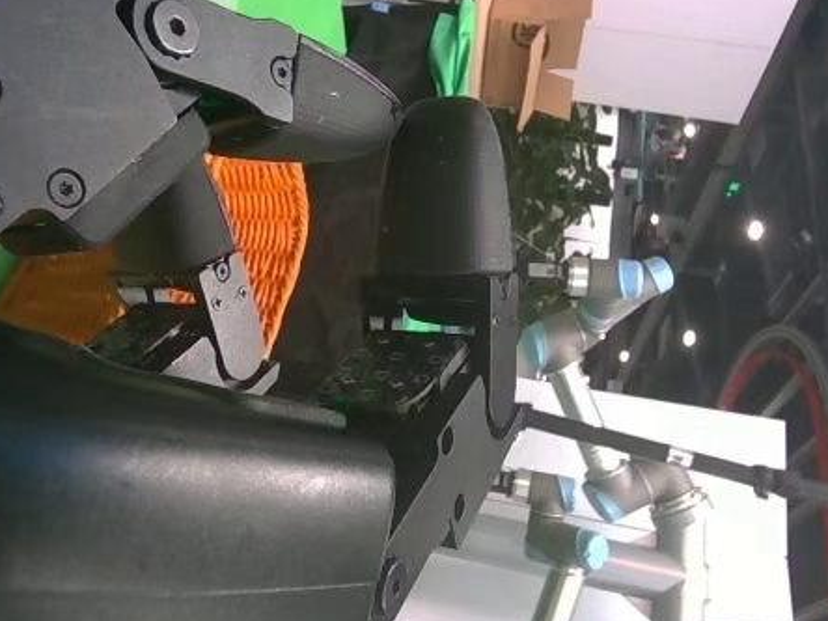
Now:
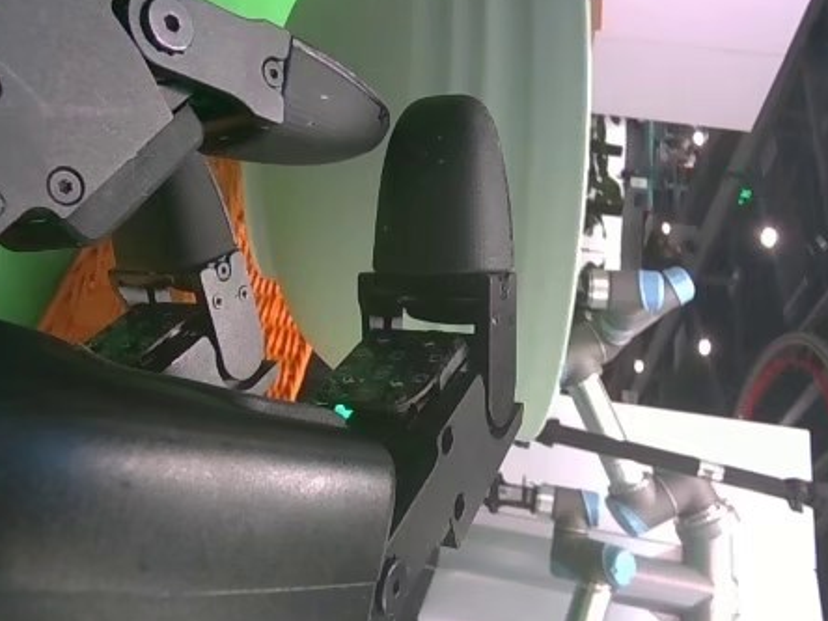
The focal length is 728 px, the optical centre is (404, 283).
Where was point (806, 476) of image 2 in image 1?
[776, 465]
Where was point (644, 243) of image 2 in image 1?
[632, 233]
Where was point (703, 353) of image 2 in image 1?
[688, 344]
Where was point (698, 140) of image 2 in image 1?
[689, 132]
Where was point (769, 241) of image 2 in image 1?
[755, 234]
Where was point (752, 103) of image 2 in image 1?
[740, 96]
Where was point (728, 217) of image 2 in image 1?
[716, 209]
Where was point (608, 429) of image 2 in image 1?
[587, 416]
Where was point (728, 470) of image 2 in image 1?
[697, 457]
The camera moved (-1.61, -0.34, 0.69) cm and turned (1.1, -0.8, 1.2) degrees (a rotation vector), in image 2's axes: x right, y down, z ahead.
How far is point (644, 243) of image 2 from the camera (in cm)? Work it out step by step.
In image 1: (632, 233)
Lens distortion: small
With the camera's turn undone = (632, 233) rotated by (-1.1, 0.8, -1.2) degrees = (642, 242)
Shift in x = 642 − 644 = -2 px, too small to triangulate
Estimated depth ≈ 543.2 cm
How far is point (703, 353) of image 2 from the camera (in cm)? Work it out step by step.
In image 1: (688, 344)
Lens distortion: small
With the camera's turn undone = (688, 344) rotated by (-1.1, 0.8, -1.2) degrees = (702, 352)
Shift in x = 702 − 703 = -1 px, too small to triangulate
Estimated depth ≈ 537.5 cm
